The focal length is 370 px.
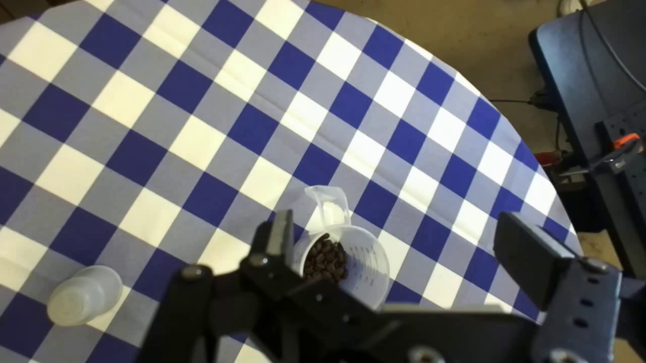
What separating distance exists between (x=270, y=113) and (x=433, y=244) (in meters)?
0.25

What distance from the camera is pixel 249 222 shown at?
39.3 centimetres

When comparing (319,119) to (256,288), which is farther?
(319,119)

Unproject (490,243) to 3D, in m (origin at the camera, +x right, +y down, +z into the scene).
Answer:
(0.214, 0.079, 0.470)

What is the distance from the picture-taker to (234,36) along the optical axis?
41.4 cm

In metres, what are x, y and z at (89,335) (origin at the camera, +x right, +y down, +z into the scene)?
(-0.216, 0.143, 0.343)

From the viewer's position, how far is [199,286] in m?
0.10

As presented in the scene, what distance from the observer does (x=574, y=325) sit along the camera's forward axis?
83 millimetres

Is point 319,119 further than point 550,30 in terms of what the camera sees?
No

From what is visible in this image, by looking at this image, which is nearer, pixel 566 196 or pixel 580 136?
pixel 580 136

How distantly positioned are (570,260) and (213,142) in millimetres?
343

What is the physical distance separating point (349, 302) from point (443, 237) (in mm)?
391

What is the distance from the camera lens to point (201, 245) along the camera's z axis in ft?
1.24

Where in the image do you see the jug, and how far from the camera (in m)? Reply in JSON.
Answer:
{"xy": [371, 262], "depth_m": 0.366}

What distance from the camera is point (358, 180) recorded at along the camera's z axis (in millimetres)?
432

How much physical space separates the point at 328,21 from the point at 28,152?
34.3cm

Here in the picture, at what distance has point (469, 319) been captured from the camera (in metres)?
0.09

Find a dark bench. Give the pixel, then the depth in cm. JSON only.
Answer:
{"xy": [586, 75], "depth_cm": 54.5}

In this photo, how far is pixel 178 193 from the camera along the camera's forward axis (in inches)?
14.87
